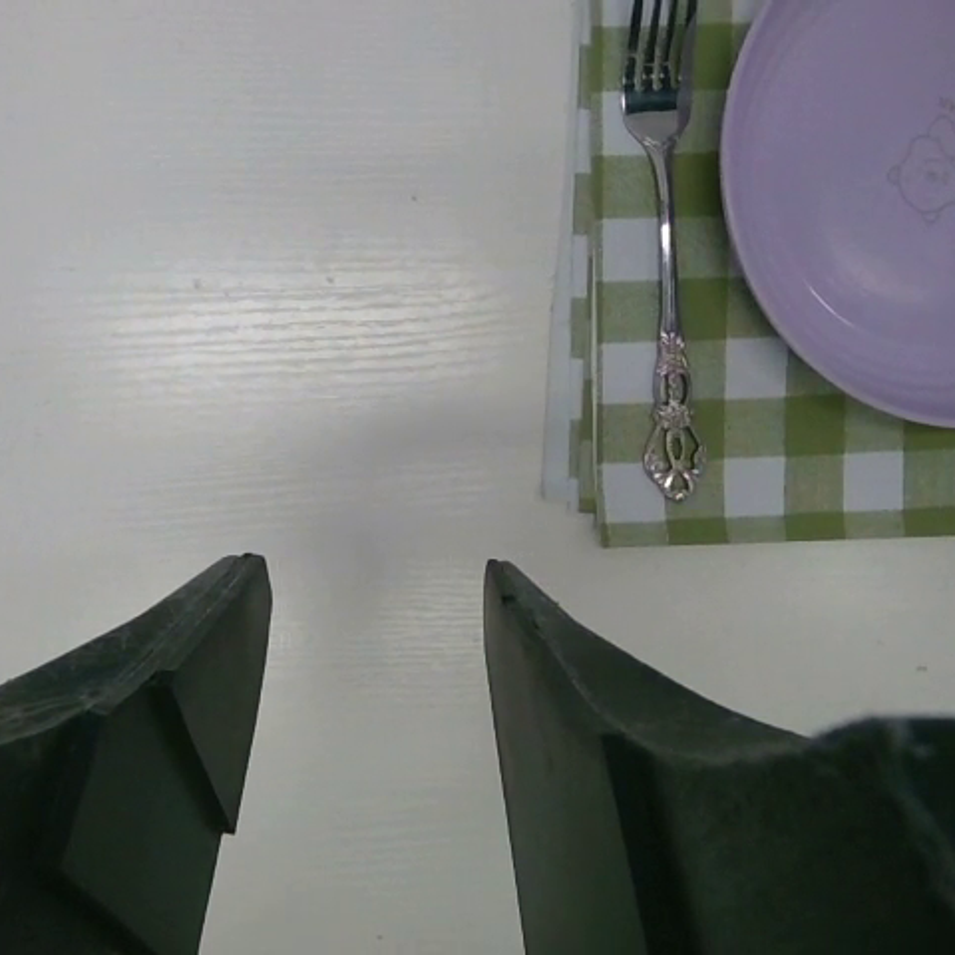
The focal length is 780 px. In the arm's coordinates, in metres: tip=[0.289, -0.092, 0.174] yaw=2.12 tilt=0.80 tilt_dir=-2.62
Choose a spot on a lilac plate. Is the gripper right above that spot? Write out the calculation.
Lilac plate: at (872, 148)
Going straight down, the gripper lands at: (377, 490)
Gap right in the image ≈ 0.191 m
Gap up in the image ≈ 0.135 m
Image right, in the arm's axes = (cos(yaw), sin(yaw)) = (cos(2.12), sin(2.12)) = (-0.522, 0.853)
Image up, in the arm's axes = (-sin(yaw), cos(yaw)) = (-0.853, -0.522)
Move = gap right · image right + gap up · image up = 0.191 · (-0.522, 0.853) + 0.135 · (-0.853, -0.522) = (-0.215, 0.092) m
Goal = tip + move = (0.289, -0.092) + (-0.215, 0.092) = (0.074, 0.000) m
Distance to move = √((-0.215)² + 0.092²) = 0.234 m
Lined up (within 0.02 m)? 0.234 ≥ 0.02, so no
